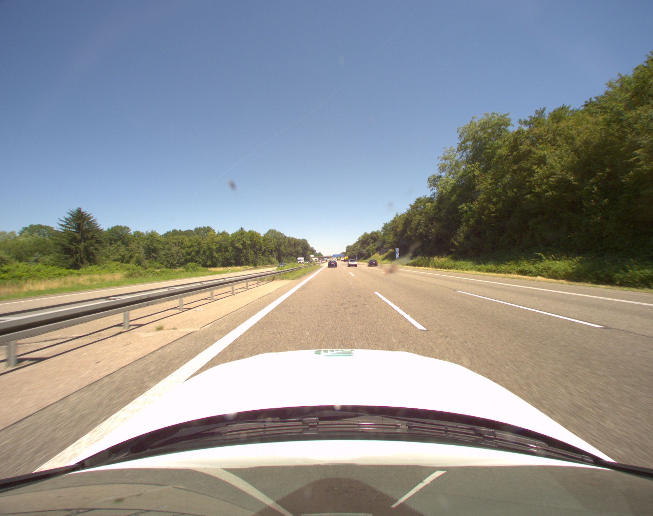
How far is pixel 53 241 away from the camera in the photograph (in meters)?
59.4

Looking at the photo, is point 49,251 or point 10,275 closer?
point 10,275

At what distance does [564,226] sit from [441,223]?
1892cm

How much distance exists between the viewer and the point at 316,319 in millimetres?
6239

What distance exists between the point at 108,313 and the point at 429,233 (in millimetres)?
45508

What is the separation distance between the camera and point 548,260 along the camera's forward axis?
17593 mm

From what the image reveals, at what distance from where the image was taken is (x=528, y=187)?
21914 mm

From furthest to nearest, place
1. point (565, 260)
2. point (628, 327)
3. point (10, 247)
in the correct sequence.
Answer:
point (10, 247), point (565, 260), point (628, 327)

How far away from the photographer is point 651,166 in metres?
12.8

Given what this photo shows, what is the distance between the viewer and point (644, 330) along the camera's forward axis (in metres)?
4.77

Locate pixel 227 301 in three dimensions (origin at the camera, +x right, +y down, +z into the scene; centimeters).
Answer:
(-393, 170, 928)

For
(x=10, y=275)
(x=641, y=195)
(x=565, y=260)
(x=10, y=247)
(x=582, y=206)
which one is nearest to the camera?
(x=641, y=195)

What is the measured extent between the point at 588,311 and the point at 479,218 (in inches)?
1091

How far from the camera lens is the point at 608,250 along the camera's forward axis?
1582 cm

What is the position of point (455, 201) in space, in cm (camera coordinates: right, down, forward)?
(1781, -784, 3499)

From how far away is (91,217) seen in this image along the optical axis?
59205 mm

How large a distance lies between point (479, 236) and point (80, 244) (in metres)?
81.0

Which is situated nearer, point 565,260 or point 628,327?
point 628,327

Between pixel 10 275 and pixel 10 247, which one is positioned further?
pixel 10 247

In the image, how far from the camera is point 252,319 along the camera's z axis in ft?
20.5

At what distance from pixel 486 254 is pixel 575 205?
31.3 ft

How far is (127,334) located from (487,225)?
33.1 metres

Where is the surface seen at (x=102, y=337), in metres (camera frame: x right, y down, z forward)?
(-4.75, 1.66, 5.07)
